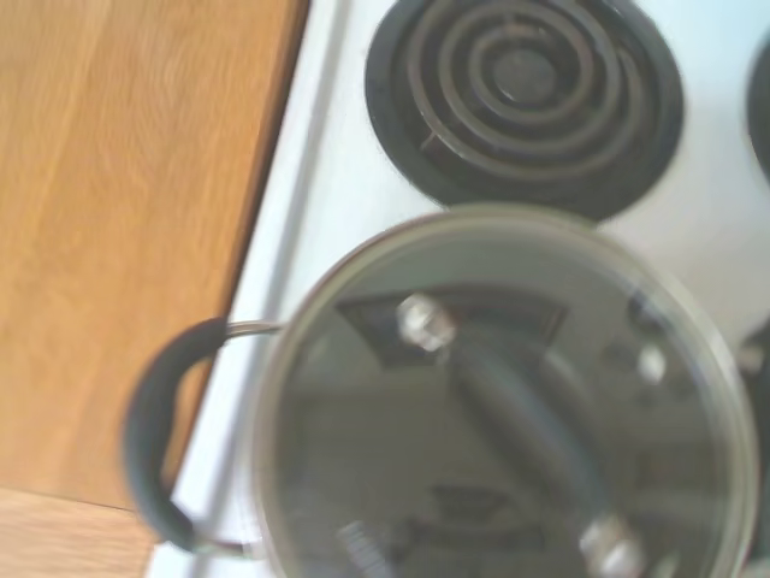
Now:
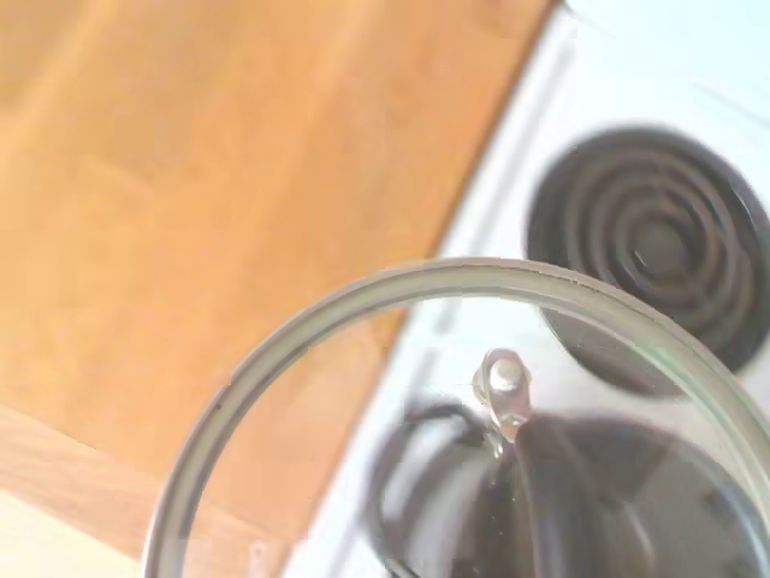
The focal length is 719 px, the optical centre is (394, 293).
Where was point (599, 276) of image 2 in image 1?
[459, 119]
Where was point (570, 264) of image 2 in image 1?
[423, 116]
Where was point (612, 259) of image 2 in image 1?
[470, 99]
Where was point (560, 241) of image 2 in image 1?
[407, 92]
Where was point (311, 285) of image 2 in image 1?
[122, 213]
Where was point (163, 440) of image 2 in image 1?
out of view
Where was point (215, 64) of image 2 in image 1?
out of view
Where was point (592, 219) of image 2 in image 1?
[437, 63]
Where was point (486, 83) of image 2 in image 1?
out of view
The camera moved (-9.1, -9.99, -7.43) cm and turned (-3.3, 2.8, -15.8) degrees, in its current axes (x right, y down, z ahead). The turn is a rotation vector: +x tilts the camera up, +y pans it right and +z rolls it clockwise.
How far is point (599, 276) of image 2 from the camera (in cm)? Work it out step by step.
Match in image 1: (459, 119)
Lens distortion: small
Corrected for the turn = (459, 119) rotated by (3.3, -2.8, 15.8) degrees = (476, 96)
Shift in y = 96 - 276 = -180 px
Pixels from centre = 96 - 293 = -197 px
Depth = (focal length * move down - pixels from centre * move ahead) / shift = (719 * (-9.99) - (-197) * (-7.43)) / (-180) = (-7182.81 - 1463.71) / (-180) = -8646.52 / (-180) = 48.0 cm
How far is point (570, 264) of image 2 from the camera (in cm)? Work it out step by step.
Match in image 1: (423, 116)
Lens distortion: small
Corrected for the turn = (423, 116) rotated by (3.3, -2.8, 15.8) degrees = (442, 82)
Shift in y = 82 - 264 = -182 px
Pixels from centre = 82 - 293 = -211 px
Depth = (focal length * move down - pixels from centre * move ahead) / shift = (719 * (-9.99) - (-211) * (-7.43)) / (-182) = (-7182.81 - 1567.73) / (-182) = -8750.54 / (-182) = 48.1 cm
